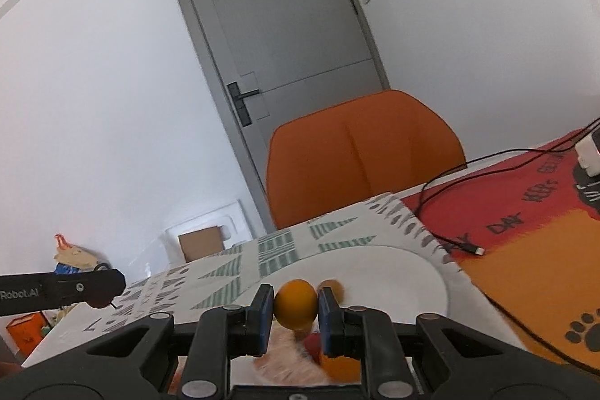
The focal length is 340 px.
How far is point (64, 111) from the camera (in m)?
1.521
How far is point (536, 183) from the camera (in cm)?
39.1
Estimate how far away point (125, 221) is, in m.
1.744
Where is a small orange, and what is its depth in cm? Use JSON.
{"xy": [294, 302], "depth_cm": 12.4}
